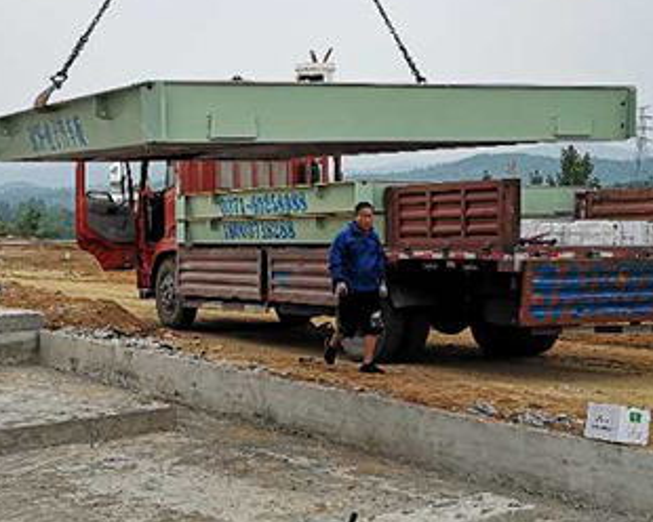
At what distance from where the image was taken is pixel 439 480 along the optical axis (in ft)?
28.0

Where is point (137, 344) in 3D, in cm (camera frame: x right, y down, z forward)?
(-208, 92, 1325)

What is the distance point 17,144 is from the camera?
32.5ft

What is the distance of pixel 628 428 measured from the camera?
7405mm

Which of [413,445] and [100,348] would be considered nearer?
[413,445]

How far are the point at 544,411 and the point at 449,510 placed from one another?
2.44 m

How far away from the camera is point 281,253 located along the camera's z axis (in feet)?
44.8

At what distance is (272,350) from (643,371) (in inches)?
169

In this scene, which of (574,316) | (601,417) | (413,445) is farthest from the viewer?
(574,316)

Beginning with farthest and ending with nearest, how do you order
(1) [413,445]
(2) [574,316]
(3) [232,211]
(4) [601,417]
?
1. (3) [232,211]
2. (2) [574,316]
3. (1) [413,445]
4. (4) [601,417]

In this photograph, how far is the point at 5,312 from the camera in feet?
47.0

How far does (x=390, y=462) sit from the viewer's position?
9.11 m

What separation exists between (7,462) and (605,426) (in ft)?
15.3

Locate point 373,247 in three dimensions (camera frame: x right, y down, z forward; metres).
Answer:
(0.45, -0.13, 11.52)

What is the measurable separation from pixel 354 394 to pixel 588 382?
330 cm

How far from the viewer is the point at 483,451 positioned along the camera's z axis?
8.35 meters

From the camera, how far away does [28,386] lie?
41.0 feet

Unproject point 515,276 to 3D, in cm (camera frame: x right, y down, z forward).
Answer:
(177, 15, 1143)

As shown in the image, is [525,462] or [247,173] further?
[247,173]

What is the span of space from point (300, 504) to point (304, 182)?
23.8 feet

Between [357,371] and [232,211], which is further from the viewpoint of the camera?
[232,211]

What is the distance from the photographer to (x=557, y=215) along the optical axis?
43.3 feet

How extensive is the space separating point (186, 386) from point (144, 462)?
2.38 meters
